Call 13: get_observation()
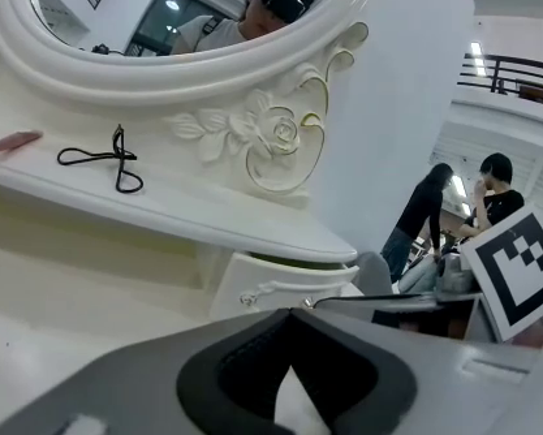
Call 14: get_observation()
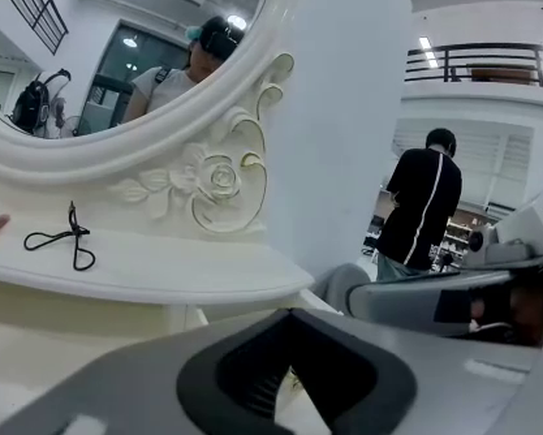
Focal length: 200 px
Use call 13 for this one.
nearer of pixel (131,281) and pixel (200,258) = pixel (131,281)
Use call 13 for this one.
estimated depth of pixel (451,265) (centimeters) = 12.4
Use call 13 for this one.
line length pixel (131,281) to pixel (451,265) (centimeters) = 29.2
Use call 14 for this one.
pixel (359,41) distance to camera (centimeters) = 38.3
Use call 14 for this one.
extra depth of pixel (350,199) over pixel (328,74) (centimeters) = 16.7
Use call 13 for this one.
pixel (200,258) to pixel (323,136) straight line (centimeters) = 24.1
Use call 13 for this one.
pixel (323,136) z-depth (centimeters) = 27.8
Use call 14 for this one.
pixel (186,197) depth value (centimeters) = 26.1
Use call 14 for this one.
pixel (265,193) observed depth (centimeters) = 32.1
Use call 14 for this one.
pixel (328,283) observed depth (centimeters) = 53.3
